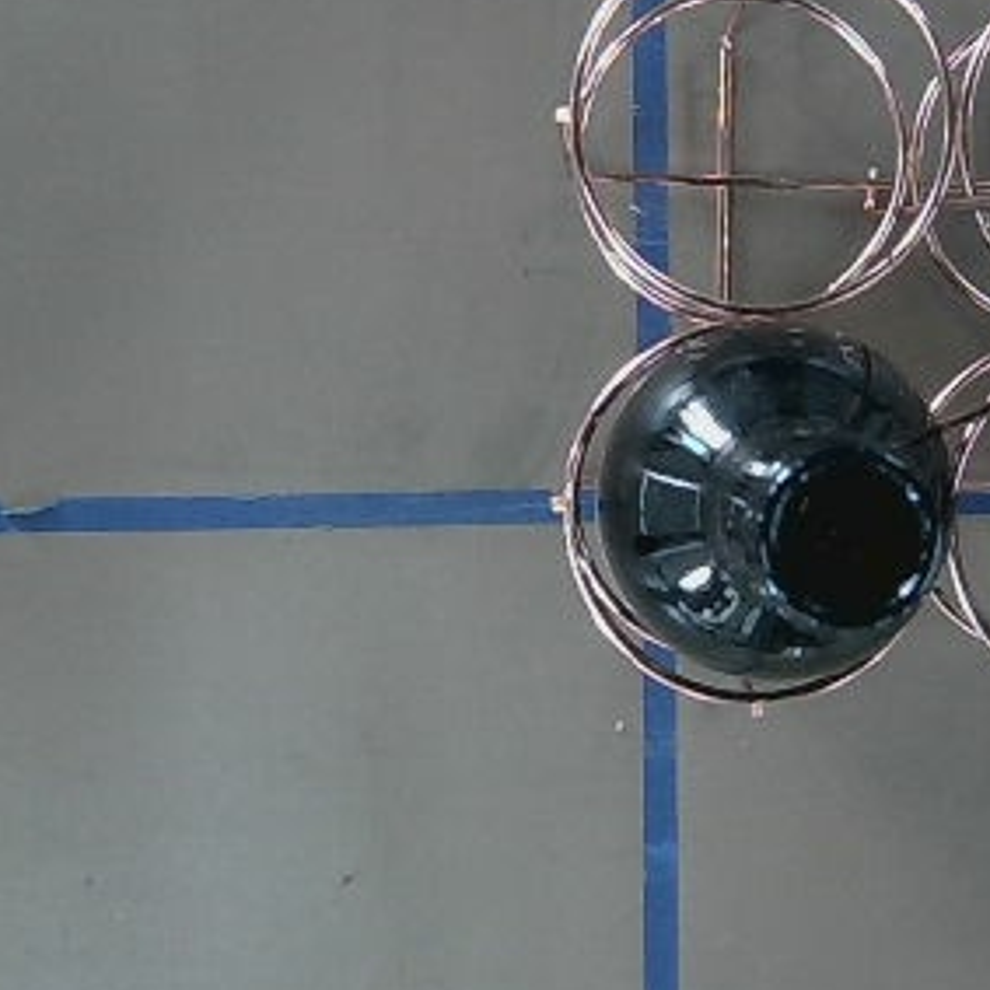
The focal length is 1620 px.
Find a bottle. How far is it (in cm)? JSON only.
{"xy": [823, 564], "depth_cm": 22.1}
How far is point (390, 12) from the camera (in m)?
0.462
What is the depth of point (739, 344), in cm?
32.3
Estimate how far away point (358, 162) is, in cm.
46.4
